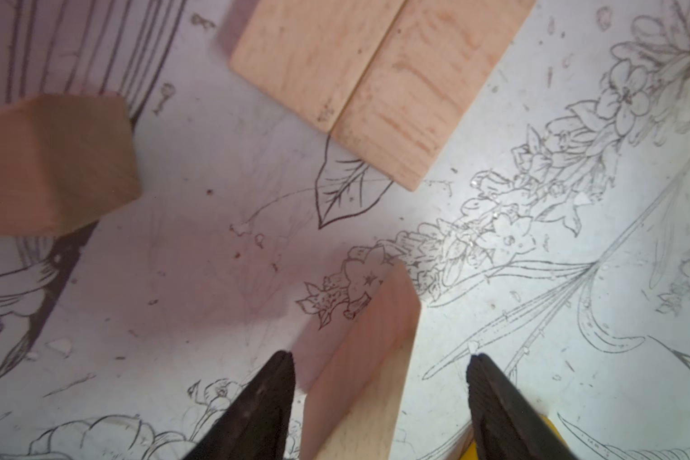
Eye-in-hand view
<question>Which way is the tan rectangular block at x=462, y=15 from the fingertips, left or right, and how far?</question>
<answer>right: 21 mm</answer>
<question>I need the approach-axis distance from the fingertips to the tan rectangular block at x=462, y=15.</question>
<answer>29 mm</answer>
<question>To point directly at the tan rectangular block at x=462, y=15, which way does the arm need to shift in the wrist camera view, upward or downward?</question>
<answer>up</answer>
